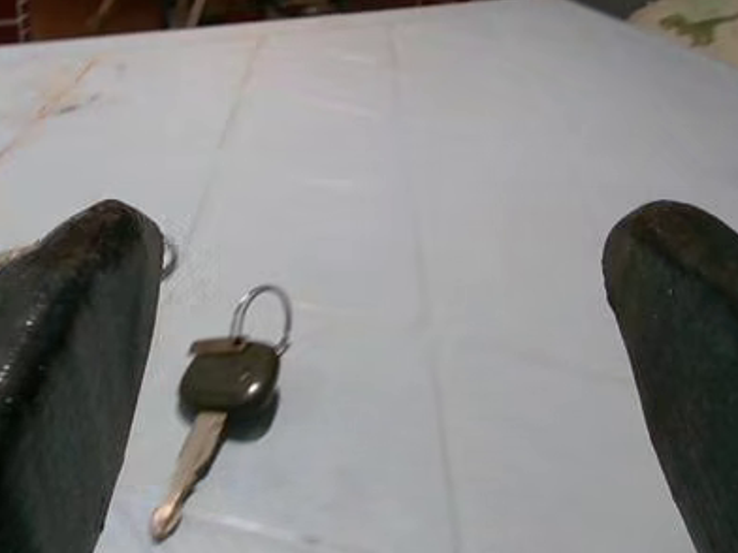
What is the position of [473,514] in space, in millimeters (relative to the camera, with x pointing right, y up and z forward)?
(34, -78, 263)

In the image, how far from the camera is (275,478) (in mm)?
258

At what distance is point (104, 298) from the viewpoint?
0.258 feet

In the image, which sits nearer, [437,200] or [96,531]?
[96,531]

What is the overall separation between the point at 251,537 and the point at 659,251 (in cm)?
18.3

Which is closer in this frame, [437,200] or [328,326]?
[328,326]

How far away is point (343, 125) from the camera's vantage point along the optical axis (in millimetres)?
501

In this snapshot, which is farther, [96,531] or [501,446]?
[501,446]

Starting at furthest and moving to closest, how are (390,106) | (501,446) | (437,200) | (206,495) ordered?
(390,106)
(437,200)
(501,446)
(206,495)

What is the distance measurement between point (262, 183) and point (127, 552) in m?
0.232

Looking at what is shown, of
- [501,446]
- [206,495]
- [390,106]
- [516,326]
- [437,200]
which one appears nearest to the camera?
[206,495]

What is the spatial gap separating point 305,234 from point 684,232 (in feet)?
0.989

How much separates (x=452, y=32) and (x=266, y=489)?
61.7 centimetres

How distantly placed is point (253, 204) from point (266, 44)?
0.270 meters

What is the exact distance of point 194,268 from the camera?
342 millimetres

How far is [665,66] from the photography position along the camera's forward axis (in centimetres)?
82.0

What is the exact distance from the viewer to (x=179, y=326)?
1.013 feet

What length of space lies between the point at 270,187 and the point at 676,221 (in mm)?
339

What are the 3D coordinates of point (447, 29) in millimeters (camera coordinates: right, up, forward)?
(81, 258, 777)

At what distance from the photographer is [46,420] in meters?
0.065

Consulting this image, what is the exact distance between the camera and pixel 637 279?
97 millimetres

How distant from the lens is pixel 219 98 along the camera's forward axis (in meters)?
0.501

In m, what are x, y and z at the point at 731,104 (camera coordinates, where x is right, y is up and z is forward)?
(0.372, 0.178, 0.785)
